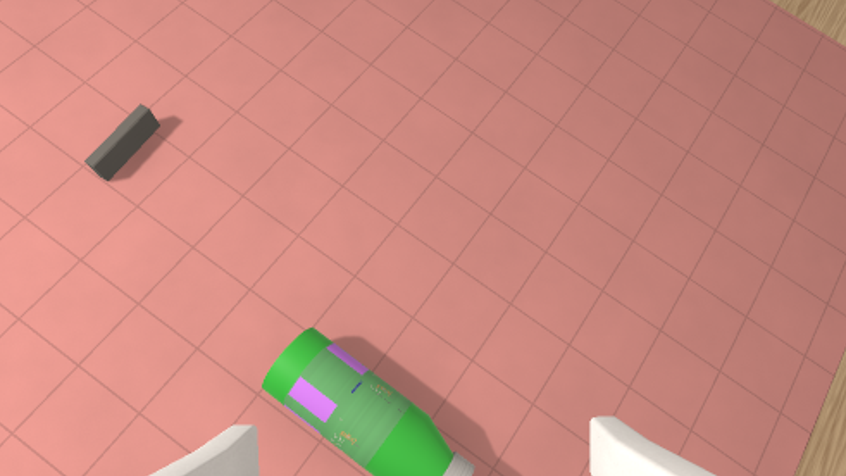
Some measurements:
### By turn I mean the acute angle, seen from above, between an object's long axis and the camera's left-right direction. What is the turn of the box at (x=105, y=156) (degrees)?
60 deg

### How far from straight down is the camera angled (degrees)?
24 deg

